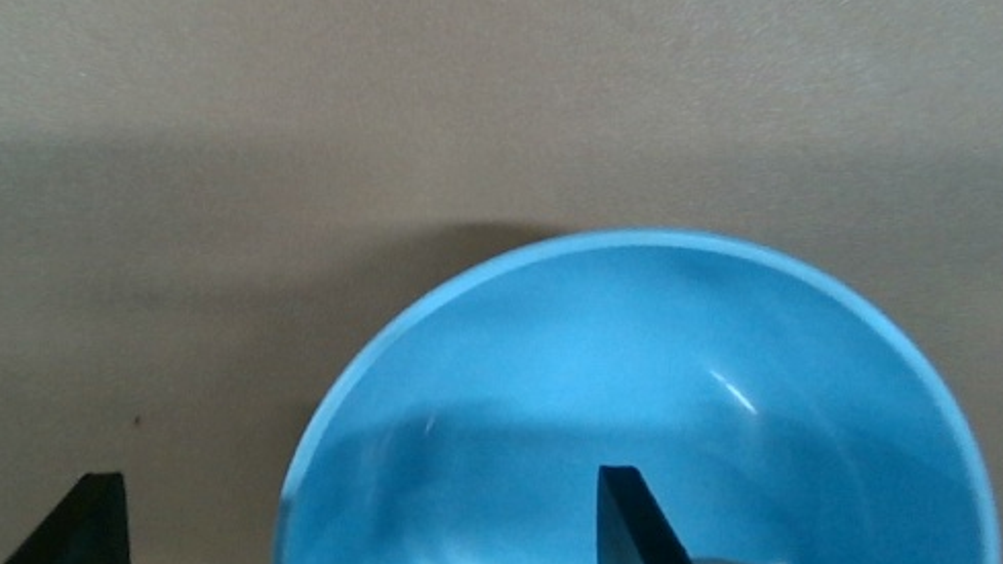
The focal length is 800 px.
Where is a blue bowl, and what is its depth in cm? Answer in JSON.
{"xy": [805, 452], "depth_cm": 17.8}
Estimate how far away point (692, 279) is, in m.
0.172
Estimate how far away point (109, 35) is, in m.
0.193
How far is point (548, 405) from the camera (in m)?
0.188
